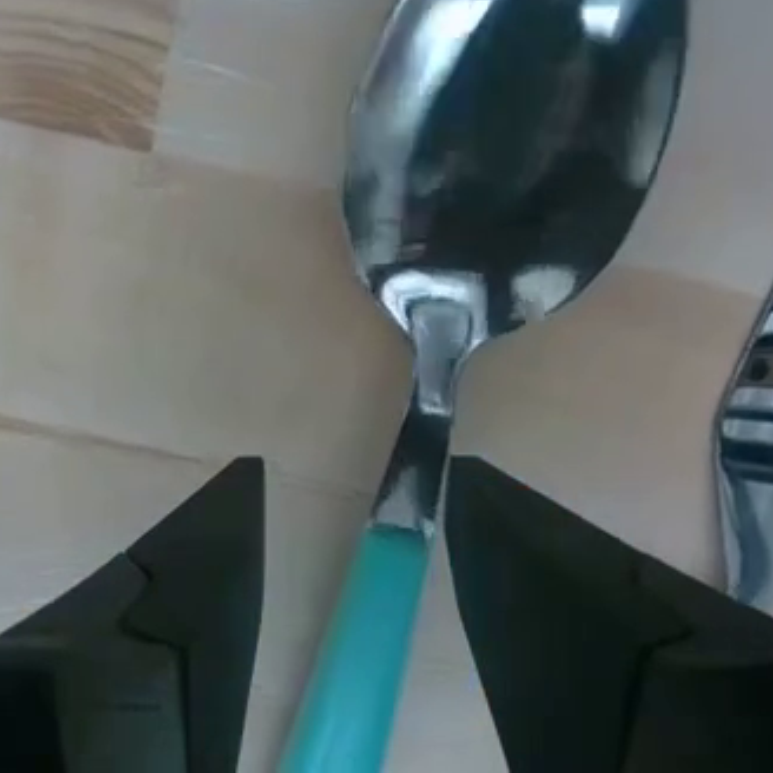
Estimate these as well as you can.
How far is the fingertip position from the spoon at (519, 90), in m? 0.056 meters from the fingertips.
